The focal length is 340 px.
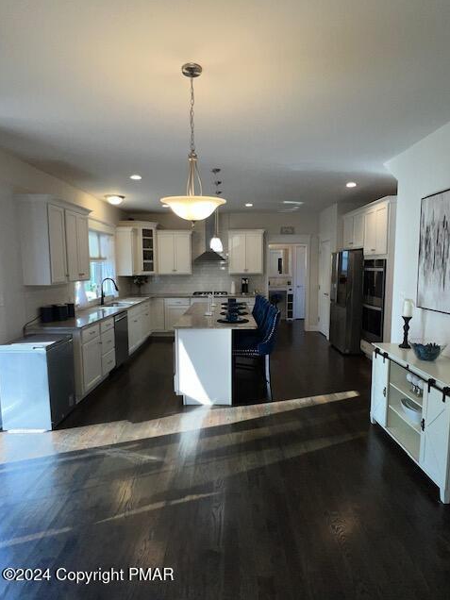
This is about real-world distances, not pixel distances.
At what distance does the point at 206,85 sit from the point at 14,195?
8.25 feet

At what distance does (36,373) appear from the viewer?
123 inches

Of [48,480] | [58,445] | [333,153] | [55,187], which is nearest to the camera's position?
[48,480]

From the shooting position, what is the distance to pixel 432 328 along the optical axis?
3.05 meters

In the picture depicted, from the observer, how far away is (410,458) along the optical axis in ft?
8.79

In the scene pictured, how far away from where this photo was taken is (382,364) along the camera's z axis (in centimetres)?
305

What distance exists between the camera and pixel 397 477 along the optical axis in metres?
2.47

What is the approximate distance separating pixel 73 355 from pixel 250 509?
2.45 meters

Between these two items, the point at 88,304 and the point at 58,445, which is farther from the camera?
the point at 88,304

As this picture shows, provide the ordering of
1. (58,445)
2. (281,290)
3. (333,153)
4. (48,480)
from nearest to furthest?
(48,480), (58,445), (333,153), (281,290)

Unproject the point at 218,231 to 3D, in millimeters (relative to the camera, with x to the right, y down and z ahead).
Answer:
(-148, -1522, 7542)

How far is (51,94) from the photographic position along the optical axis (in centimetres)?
230

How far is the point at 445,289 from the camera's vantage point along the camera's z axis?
2794 mm

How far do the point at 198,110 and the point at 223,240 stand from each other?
503cm

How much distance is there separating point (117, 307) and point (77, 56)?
3.91 metres

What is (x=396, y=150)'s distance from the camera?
11.3 ft

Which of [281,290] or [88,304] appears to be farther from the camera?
[281,290]

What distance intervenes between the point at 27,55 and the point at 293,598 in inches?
121

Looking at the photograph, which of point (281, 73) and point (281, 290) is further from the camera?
point (281, 290)

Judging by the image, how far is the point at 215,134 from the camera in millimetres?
3041

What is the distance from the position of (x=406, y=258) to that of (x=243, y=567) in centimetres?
310

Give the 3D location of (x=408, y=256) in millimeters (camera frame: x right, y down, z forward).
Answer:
(1880, -449, 3470)

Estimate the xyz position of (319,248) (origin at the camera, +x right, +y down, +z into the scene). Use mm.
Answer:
(2107, -1150, 7586)
